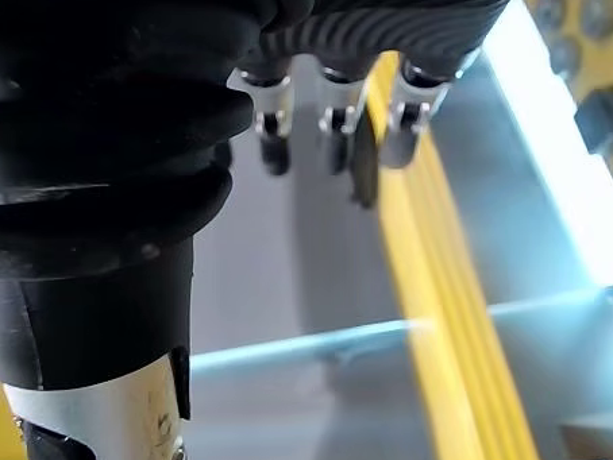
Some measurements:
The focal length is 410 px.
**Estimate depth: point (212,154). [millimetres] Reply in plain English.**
Point (212,154) sits 73 mm from the camera.

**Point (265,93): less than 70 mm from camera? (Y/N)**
N

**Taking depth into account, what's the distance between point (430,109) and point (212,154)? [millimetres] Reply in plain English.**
The distance from point (430,109) to point (212,154) is 117 mm.

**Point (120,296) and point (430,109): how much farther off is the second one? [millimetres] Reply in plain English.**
The front-to-back separation from point (120,296) back to point (430,109) is 99 mm.

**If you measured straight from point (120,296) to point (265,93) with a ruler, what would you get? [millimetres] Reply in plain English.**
The straight-line distance between point (120,296) and point (265,93) is 101 mm.

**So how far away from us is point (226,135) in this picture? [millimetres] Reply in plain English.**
The depth of point (226,135) is 68 mm.

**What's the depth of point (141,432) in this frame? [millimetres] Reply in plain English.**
The distance between the lens and point (141,432) is 82 mm.

